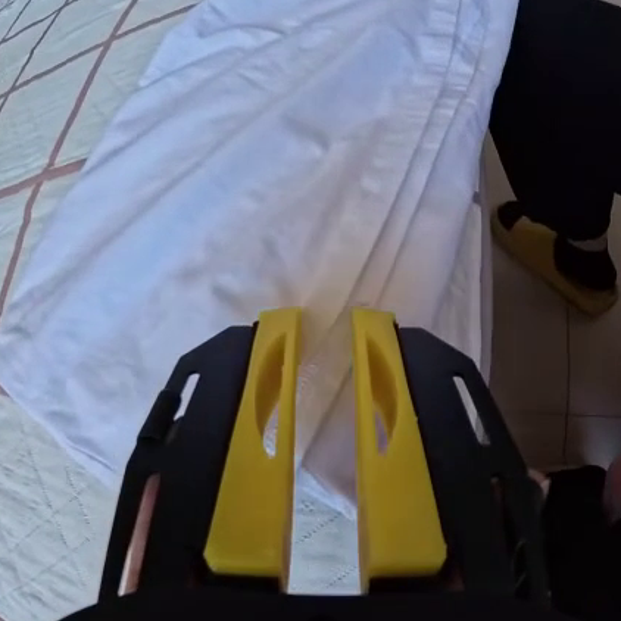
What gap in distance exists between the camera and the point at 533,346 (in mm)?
721

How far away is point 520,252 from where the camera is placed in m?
0.738

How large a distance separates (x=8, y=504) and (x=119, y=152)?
266 millimetres

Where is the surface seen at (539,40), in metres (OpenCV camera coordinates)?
(0.210, -0.249, 0.298)

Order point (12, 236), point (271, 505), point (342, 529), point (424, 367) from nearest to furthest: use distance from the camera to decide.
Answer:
point (271, 505) < point (424, 367) < point (342, 529) < point (12, 236)

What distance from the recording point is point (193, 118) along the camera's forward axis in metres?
0.254

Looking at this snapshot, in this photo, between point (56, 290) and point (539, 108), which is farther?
point (539, 108)

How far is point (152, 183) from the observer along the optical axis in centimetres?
24.2

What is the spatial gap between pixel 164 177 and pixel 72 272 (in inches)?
3.28

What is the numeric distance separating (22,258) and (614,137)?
1.776 ft

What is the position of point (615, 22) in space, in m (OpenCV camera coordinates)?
(0.274, -0.260, 0.255)

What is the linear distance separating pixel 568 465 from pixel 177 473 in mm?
799

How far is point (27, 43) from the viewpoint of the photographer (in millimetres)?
478

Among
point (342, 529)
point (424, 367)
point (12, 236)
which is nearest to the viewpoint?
point (424, 367)

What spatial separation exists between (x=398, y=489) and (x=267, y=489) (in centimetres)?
2.4

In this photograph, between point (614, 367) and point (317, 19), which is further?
point (614, 367)

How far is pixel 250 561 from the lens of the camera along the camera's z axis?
60 millimetres

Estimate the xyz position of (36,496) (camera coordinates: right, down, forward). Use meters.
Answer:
(-0.184, 0.123, 0.222)

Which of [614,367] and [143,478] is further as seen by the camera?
[614,367]

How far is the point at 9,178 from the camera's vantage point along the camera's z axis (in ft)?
1.134

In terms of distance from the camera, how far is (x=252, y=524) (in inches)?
2.59

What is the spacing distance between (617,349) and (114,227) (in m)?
0.839

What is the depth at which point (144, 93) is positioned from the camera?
10.74 inches
